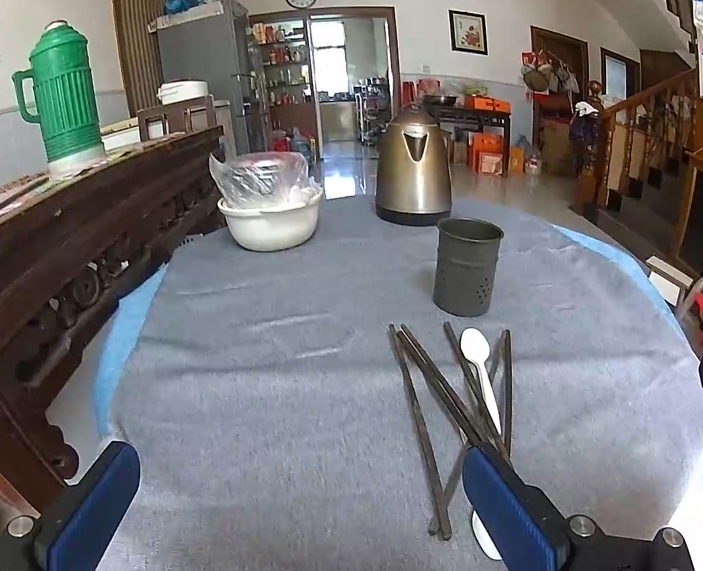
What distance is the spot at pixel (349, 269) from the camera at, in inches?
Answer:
21.8 in
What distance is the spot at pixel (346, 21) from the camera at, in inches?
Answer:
148.0 in
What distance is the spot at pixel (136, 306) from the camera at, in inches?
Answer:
18.3 in
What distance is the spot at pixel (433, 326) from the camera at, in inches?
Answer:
16.6 in
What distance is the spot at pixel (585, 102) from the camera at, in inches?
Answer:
92.9 in
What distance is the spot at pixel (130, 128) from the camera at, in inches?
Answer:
57.0 in
